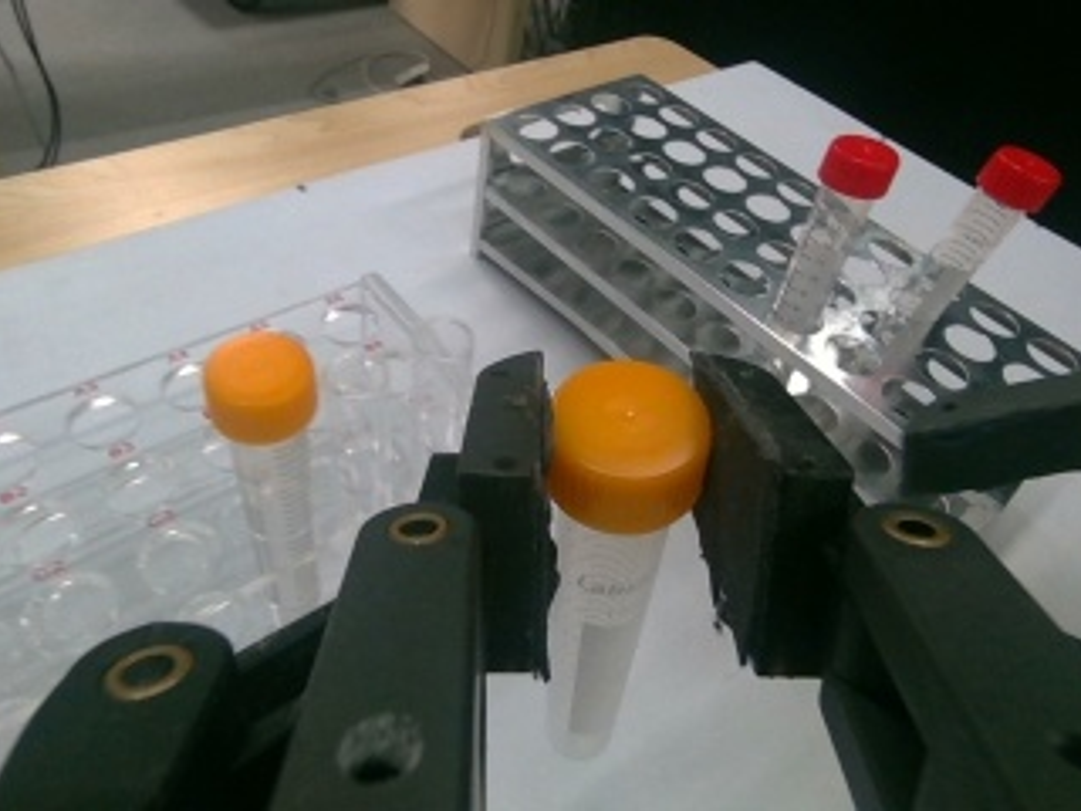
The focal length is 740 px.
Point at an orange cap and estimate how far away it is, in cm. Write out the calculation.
Position in the image: (258, 363)
Edge pixels: (253, 332), (266, 439)
Apparent span = sqrt((266 - 253)^2 + (439 - 332)^2) = 108 px
True span ≈ 2.2 cm
Distance from the camera = focal length * true span / apparent span = 740 * 2.2 / 108 = 15.1 cm
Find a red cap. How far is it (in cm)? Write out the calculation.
Position in the image: (1018, 177)
Edge pixels: (988, 164), (1051, 195)
Apparent span = sqrt((1051 - 988)^2 + (195 - 164)^2) = 70 px
True span ≈ 2.1 cm
Distance from the camera = focal length * true span / apparent span = 740 * 2.1 / 70 = 22.2 cm
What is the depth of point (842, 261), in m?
0.24
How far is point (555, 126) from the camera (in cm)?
32.0
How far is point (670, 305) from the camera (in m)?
0.30
